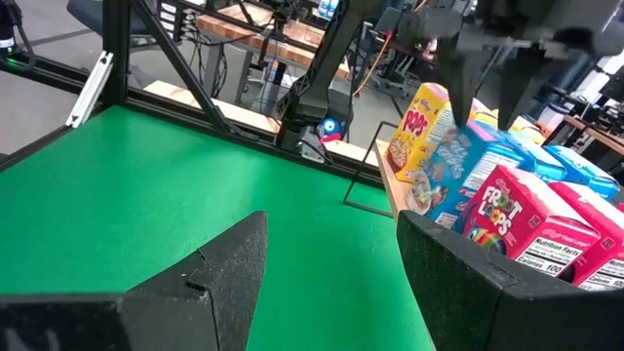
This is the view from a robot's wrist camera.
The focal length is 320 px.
Input: Side offset from my fingertips to the yellow cereal box @ column 427, row 122? Answer in cm. Answer in JSON. Count right as positive.
Output: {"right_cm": 14.3}
Input: Relative to the gripper, how far over to the left or right is the blue cereal box @ column 473, row 149? Answer in cm. Answer in JSON. Count right as positive.
Output: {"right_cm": 15.3}
Input: How far does the arm still need to advance before the fingertips are even with the blue cereal box @ column 473, row 149? Answer in cm. Answer in JSON.
Output: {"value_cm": 20.7}
